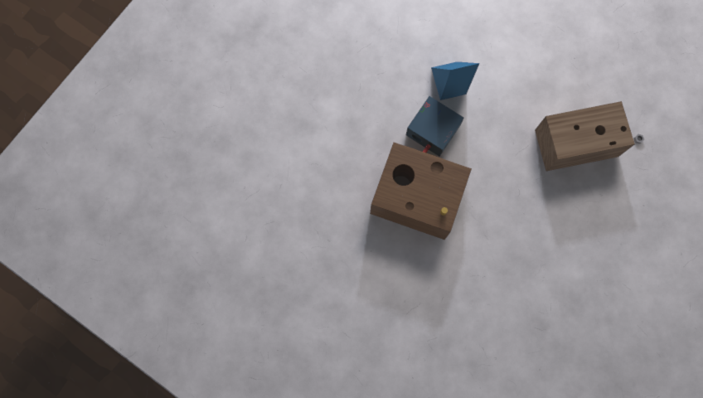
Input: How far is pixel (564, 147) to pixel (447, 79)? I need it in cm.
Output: 20.0 centimeters
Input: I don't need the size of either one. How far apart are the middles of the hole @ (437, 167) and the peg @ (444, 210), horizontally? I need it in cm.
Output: 6.7 centimeters
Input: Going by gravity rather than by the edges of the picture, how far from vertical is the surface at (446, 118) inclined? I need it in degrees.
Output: 90 degrees
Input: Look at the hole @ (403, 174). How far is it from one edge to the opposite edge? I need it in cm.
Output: 3.3 centimeters
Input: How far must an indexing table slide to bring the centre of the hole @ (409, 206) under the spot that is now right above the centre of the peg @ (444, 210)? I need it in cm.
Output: 4.9 centimeters
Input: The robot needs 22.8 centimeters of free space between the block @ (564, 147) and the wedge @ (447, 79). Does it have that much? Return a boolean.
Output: false
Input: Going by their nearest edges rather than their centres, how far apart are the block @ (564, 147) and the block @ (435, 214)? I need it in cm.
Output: 12.7 centimeters
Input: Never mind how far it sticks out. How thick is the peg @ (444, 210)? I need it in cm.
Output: 0.9 centimeters
